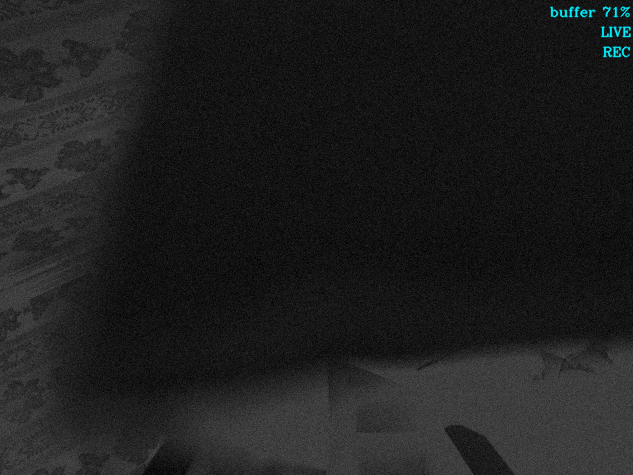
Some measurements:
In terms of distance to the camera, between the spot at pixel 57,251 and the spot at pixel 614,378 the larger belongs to the spot at pixel 57,251.
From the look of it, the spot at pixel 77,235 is 0.653 metres from the camera.
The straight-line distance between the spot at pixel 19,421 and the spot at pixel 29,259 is 0.255 metres.
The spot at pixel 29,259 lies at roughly 0.635 metres from the camera.
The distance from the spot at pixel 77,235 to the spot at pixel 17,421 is 0.301 metres.
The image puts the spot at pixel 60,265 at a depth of 0.665 metres.
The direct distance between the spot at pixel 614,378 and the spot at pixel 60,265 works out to 0.770 metres.
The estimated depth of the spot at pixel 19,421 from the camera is 0.596 metres.
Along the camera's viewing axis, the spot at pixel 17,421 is 0.595 metres out.
